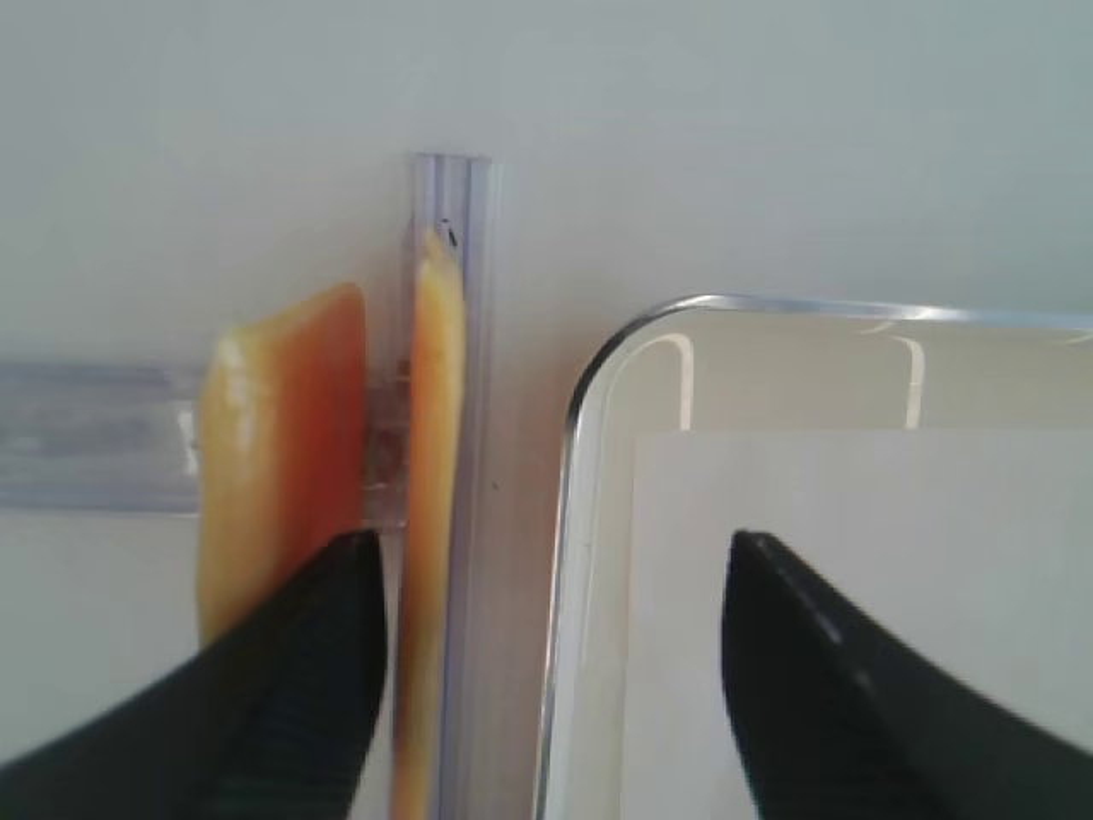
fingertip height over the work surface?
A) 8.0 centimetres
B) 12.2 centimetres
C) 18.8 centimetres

A

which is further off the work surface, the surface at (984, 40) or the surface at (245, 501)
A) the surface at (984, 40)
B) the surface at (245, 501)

B

